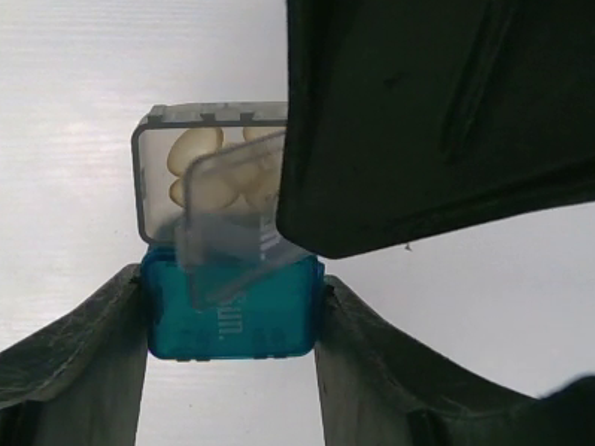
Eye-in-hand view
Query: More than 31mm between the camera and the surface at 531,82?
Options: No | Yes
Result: Yes
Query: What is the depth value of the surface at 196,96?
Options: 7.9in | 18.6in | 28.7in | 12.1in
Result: 12.1in
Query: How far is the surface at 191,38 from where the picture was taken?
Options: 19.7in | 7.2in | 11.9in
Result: 11.9in
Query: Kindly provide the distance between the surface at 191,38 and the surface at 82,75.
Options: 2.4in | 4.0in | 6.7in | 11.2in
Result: 2.4in
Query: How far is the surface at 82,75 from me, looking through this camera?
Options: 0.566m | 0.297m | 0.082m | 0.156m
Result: 0.297m
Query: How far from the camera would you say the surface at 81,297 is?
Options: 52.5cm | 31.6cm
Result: 31.6cm
